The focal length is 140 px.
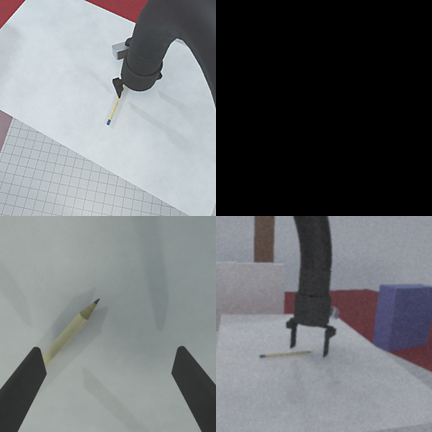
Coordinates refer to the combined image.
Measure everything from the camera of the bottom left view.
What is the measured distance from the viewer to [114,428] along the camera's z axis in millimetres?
144

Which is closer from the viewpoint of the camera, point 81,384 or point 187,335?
point 187,335

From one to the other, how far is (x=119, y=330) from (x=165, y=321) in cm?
3.0

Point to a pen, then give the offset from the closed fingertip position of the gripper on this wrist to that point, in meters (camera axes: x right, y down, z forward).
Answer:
(68, 333), offset (-0.025, -0.016, 0.002)

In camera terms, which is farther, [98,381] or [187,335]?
[98,381]

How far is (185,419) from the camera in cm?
13.5

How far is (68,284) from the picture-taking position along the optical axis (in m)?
0.082

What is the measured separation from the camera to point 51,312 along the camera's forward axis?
0.090 meters

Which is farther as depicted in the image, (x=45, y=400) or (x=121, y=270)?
(x=45, y=400)

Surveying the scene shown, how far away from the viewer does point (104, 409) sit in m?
0.131

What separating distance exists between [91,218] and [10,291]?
61 millimetres

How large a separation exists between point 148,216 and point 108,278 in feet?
0.111

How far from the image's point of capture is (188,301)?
0.085 meters

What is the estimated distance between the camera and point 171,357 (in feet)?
0.339

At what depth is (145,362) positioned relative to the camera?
106 millimetres

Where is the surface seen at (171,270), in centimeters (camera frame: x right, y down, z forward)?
(3.4, -2.9, 7.8)

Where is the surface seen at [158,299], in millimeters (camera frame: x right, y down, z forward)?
(30, -14, 85)

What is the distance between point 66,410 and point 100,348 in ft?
0.256
